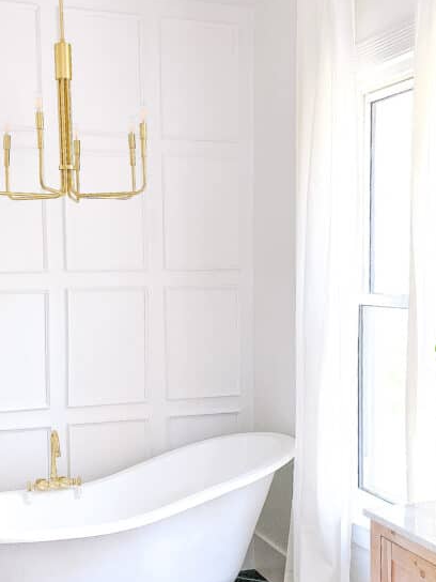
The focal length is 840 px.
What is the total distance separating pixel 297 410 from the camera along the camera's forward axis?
10.8 ft

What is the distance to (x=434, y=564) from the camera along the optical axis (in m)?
1.88

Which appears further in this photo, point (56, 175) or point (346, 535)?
point (56, 175)

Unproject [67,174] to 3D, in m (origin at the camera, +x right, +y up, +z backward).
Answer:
(-0.52, 0.40, -2.90)

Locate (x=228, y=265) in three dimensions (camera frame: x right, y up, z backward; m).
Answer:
(0.05, 0.12, -4.12)

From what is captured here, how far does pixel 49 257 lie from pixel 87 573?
145 cm

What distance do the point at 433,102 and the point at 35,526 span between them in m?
2.31

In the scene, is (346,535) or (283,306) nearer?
(346,535)

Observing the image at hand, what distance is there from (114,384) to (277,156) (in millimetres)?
1303

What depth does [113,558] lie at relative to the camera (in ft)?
9.97

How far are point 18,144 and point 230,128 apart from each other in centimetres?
102

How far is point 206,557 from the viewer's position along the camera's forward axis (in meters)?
3.23

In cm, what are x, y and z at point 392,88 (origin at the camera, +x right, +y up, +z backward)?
(64, 74, -313)

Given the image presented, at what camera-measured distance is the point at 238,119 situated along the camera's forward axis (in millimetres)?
4121

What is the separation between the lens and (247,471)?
11.5 ft

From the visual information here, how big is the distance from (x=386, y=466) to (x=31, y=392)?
1613 mm

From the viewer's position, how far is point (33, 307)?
378 cm

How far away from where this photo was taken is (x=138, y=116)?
3.97 metres

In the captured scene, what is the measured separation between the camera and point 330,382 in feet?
10.3

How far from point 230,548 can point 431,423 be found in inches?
44.4
